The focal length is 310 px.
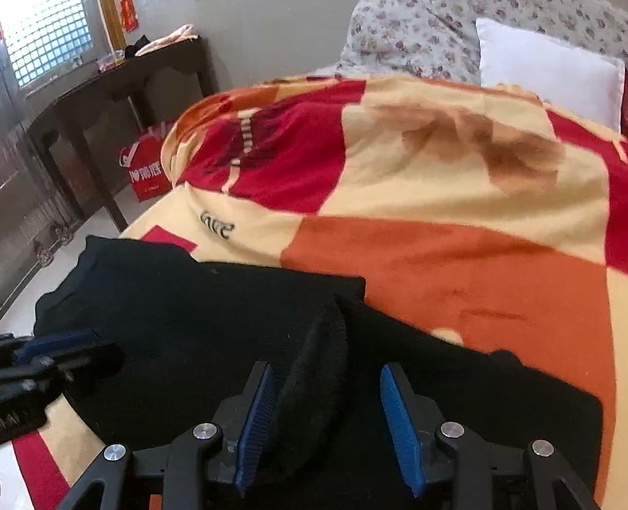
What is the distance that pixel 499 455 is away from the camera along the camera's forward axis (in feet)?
0.194

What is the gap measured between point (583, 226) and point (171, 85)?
2.125 m

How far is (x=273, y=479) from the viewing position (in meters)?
0.108

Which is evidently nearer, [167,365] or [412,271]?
[167,365]

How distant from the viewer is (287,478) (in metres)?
0.108

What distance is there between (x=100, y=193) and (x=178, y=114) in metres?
0.898

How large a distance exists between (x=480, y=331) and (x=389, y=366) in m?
0.089

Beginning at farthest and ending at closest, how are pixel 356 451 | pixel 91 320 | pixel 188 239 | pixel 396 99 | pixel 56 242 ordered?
pixel 56 242 → pixel 396 99 → pixel 188 239 → pixel 91 320 → pixel 356 451

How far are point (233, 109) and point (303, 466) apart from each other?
58.6 centimetres

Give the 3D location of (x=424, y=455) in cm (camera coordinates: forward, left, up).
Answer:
(6.3, -2.8, -4.9)

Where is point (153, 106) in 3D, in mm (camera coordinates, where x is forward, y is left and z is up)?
(1849, 1140, 1096)

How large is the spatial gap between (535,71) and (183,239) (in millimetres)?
769

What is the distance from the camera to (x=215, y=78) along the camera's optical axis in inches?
59.68

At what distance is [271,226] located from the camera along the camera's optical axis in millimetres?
253

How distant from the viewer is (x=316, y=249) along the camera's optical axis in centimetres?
23.0

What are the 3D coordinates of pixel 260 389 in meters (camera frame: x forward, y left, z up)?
(0.094, 0.018, -0.044)

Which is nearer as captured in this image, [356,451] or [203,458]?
[203,458]

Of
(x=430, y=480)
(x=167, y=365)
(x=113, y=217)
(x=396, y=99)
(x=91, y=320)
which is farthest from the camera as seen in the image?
(x=113, y=217)

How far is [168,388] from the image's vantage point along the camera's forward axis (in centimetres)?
15.2

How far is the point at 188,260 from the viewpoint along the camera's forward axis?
0.217 m

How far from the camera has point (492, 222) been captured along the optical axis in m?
0.215

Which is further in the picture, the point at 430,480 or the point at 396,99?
the point at 396,99

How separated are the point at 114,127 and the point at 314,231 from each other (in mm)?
2303
